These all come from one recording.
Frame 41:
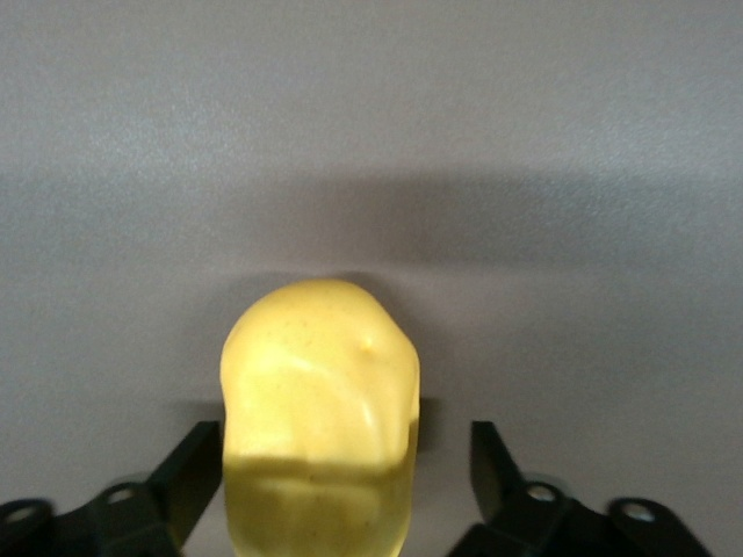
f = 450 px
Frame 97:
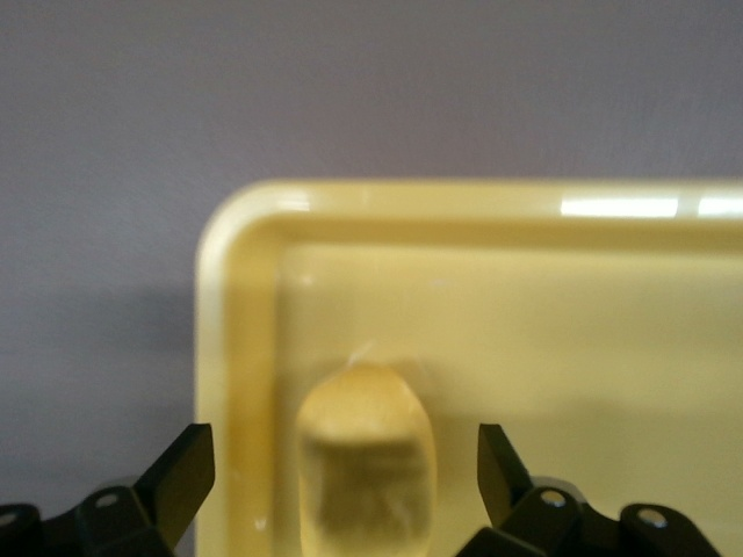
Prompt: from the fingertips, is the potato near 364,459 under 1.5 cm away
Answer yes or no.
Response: No

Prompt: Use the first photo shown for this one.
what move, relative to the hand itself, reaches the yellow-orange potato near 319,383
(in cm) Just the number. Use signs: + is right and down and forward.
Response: -0.4, -4.0, -4.2

